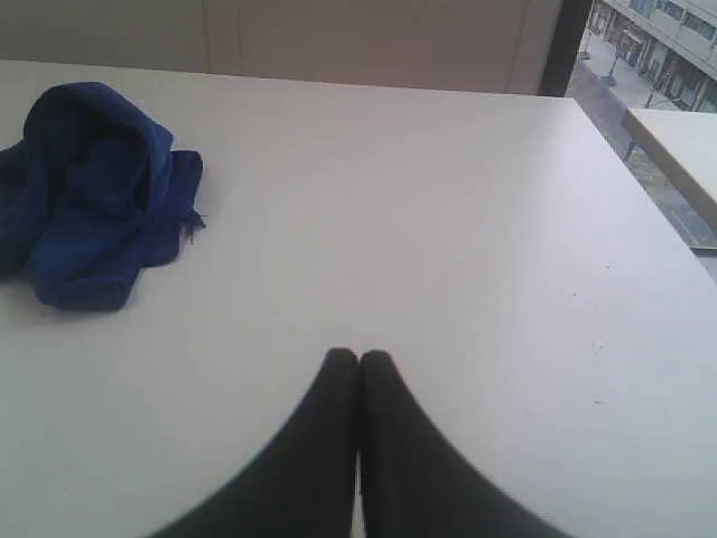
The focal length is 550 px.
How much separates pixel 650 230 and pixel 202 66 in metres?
0.63

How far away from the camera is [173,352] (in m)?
0.33

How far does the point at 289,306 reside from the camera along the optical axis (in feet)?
1.19

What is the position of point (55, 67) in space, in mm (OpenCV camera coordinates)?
(-374, -221, 691)

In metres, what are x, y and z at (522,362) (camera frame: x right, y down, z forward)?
(0.100, 0.070, 0.334)

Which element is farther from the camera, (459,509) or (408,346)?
(408,346)

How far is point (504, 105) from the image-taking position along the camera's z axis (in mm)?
673

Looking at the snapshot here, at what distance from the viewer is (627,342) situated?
354 millimetres

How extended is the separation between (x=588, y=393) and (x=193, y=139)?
1.385 ft

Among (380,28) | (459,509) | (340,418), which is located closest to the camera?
(459,509)

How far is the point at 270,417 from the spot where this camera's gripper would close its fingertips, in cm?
18.8

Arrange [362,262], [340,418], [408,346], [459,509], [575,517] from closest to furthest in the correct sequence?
[459,509], [340,418], [575,517], [408,346], [362,262]

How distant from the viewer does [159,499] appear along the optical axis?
255 millimetres

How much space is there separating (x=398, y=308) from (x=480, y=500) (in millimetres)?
300

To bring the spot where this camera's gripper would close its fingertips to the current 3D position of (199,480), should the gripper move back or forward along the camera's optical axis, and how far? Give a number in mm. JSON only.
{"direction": "forward", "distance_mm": 143}

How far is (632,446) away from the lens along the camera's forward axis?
29.1 cm

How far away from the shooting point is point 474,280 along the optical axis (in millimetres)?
395

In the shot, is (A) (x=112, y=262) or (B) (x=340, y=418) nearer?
(B) (x=340, y=418)

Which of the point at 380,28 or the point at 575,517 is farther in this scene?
the point at 380,28

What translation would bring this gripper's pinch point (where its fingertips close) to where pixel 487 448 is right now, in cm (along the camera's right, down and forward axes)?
(6.7, 7.2, 16.4)

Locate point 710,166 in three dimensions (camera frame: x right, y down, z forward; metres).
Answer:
(0.379, -0.085, 0.598)

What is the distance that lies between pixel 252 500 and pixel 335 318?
291mm

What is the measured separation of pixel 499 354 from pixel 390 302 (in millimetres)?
78

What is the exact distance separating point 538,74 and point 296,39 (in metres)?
0.36

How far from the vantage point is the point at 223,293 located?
371 millimetres

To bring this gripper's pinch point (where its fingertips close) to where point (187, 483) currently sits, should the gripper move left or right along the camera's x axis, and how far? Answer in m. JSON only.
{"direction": "left", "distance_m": 0.079}

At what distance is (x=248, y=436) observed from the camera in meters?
0.28
